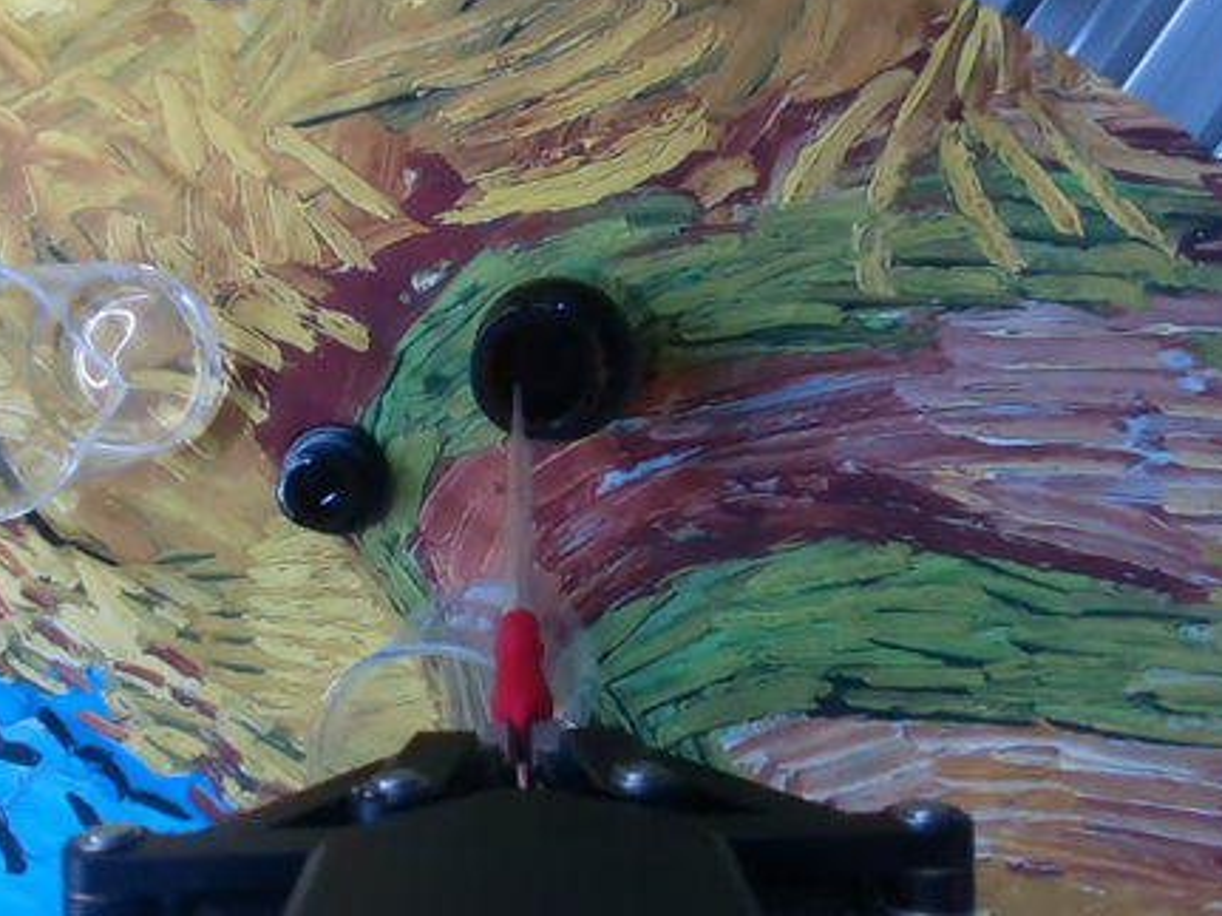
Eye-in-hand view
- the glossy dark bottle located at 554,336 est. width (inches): 2
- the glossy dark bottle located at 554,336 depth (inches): 16
